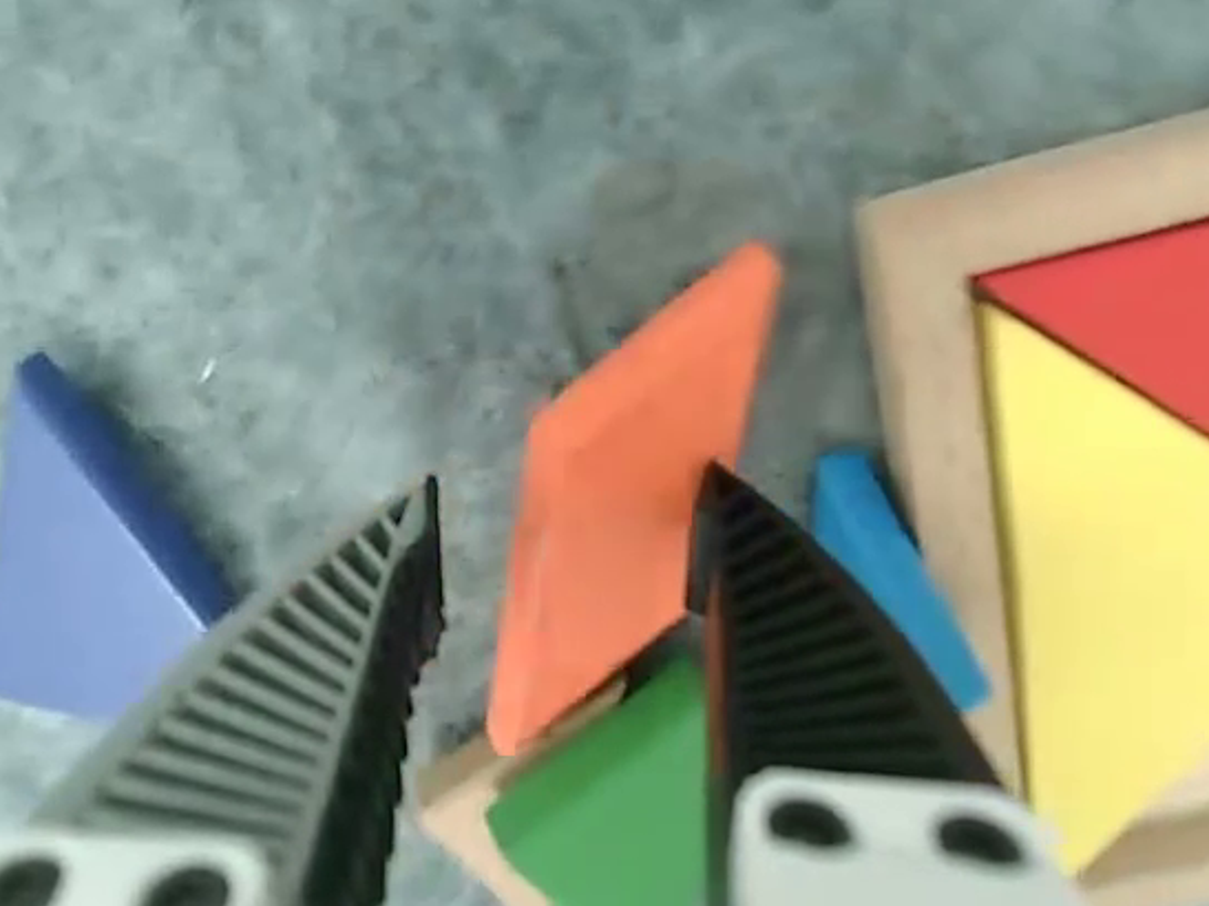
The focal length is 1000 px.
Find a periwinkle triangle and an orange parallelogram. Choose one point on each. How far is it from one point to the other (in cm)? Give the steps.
Periwinkle triangle: pixel (78, 584), depth ~ 11.5 cm
Orange parallelogram: pixel (617, 409), depth ~ 10.1 cm
Gap across the image ~ 6.4 cm
Depth gap = 11.5 - 10.1 = 1.4 cm
Distance = sqrt(gap across the image**2 + depth gap**2) = sqrt(6.4**2 + 1.4**2) = 6.6 cm
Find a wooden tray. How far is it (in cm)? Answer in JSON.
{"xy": [913, 363], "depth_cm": 10.7}
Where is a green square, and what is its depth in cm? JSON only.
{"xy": [608, 818], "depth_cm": 12.0}
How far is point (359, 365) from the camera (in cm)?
11.5
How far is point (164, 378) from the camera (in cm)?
11.5
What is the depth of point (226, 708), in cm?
8.5
